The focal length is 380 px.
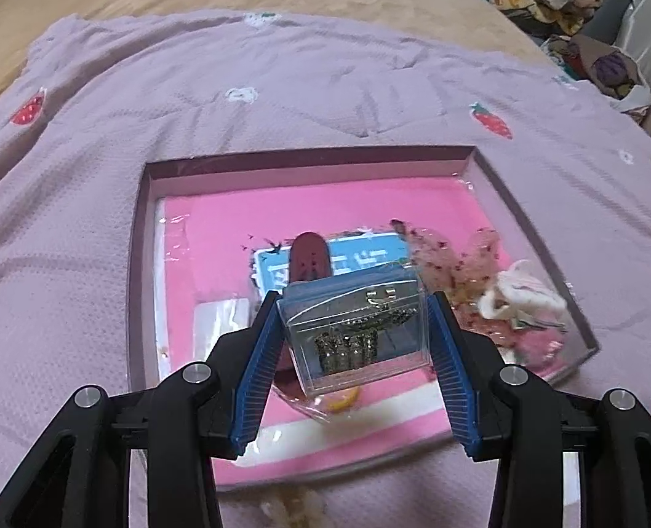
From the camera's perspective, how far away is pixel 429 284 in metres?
0.254

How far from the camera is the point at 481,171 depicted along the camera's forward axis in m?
0.335

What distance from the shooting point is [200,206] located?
289 mm

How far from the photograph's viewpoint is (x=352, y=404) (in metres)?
0.224

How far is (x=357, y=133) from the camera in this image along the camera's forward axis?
0.364 meters

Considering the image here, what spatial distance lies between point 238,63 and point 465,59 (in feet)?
1.227

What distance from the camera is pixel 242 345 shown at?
94mm

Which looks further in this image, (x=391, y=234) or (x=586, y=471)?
(x=391, y=234)

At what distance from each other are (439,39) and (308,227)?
0.522m

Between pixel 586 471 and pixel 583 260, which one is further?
pixel 583 260

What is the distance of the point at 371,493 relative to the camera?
196 millimetres

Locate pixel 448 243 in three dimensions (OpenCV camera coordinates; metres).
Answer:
(0.085, -0.013, 0.253)

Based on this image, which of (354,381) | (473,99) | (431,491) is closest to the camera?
(354,381)

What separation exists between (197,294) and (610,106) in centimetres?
81.6

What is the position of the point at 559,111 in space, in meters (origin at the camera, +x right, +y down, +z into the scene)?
(0.381, -0.238, 0.494)

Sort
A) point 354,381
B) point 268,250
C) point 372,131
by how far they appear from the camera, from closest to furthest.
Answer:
point 354,381 < point 268,250 < point 372,131

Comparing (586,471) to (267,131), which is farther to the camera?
(267,131)

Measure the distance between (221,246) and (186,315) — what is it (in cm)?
6.0

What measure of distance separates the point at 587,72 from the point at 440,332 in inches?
65.20

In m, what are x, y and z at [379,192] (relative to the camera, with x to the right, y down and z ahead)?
(0.048, -0.063, 0.328)

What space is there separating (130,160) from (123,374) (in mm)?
180

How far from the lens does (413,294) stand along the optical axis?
0.113 metres

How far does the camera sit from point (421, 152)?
0.327 m
